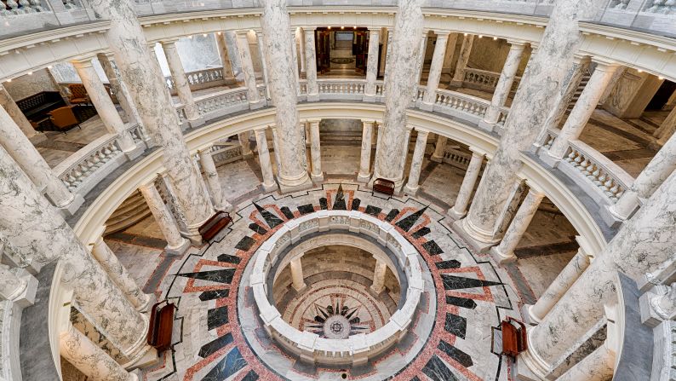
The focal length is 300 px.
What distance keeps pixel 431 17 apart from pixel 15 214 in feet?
44.9

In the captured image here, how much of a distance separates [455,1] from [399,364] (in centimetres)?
1270

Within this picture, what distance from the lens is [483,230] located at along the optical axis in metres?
13.1

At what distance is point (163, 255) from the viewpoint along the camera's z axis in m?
13.2

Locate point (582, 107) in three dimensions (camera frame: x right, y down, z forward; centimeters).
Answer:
(704, -238, 873)

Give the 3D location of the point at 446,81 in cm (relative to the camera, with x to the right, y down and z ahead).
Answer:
(639, -641, 1784)

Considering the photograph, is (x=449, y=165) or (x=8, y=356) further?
(x=449, y=165)

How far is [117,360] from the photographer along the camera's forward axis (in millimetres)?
9133

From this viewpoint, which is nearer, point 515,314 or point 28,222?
point 28,222

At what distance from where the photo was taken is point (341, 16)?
41.9ft

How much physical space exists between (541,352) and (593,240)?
3658 millimetres

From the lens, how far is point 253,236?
45.7 ft

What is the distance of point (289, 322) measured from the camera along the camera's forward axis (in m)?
14.1

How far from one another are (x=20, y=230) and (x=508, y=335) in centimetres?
1311

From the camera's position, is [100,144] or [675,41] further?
[100,144]

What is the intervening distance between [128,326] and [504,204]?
45.3ft

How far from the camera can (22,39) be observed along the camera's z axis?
659 centimetres

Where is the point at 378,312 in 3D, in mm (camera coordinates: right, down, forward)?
(1956, 5888, 14664)

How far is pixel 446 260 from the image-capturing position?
1284 centimetres

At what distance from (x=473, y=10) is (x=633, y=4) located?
4.53 meters

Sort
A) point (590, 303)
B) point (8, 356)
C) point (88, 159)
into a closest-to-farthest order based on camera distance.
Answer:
point (8, 356) < point (590, 303) < point (88, 159)

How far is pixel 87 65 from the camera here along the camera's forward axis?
855 centimetres

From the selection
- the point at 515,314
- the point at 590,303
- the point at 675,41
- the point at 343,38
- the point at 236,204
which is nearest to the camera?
the point at 675,41
